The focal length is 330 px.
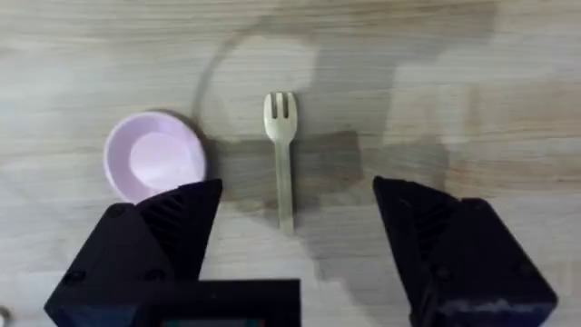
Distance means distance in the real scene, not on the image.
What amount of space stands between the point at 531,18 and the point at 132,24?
286 mm

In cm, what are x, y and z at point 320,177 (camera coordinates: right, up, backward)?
(2.1, -1.5, -26.1)

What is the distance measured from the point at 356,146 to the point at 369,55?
0.067 m

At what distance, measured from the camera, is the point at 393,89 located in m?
0.246

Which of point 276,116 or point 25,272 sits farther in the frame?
point 25,272

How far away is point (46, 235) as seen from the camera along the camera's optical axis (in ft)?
0.911

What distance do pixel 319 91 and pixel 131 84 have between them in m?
0.142

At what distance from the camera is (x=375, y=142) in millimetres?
254

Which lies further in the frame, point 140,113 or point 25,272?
point 25,272

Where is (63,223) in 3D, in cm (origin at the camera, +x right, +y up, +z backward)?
(-19.2, -5.4, -27.5)

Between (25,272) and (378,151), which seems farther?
(25,272)

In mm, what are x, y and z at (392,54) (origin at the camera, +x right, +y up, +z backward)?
(71, 76, -241)

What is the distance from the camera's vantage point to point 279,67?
24.5cm

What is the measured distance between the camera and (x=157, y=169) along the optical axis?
257mm

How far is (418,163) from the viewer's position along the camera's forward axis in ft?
0.842

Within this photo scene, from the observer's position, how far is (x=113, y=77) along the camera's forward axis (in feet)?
0.820

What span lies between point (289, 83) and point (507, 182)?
18.5cm

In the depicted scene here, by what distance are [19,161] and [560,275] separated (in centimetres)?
44.9

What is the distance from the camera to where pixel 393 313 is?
284 mm

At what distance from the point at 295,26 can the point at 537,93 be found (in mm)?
185

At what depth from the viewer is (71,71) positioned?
0.250 m
